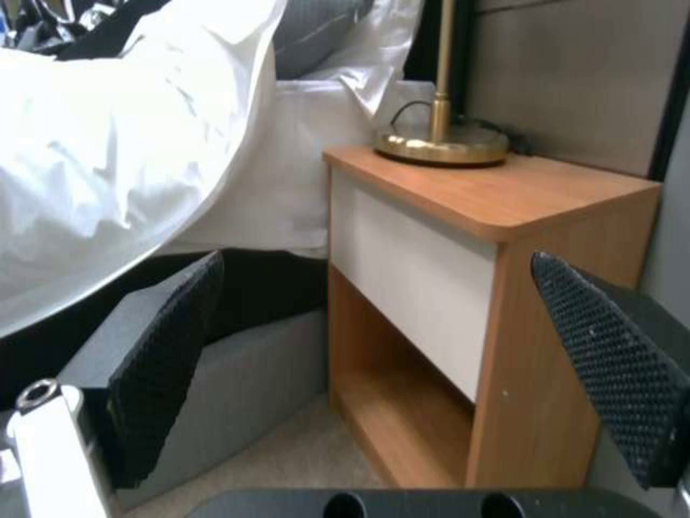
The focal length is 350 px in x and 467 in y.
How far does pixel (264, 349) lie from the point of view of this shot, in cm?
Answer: 71.8 cm
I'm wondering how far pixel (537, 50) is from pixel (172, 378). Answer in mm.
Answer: 661 mm
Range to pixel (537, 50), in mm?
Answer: 574 mm
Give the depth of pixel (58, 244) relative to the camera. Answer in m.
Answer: 0.434 m
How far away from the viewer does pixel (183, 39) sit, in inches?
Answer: 18.7 in
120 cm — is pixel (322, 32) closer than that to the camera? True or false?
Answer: True
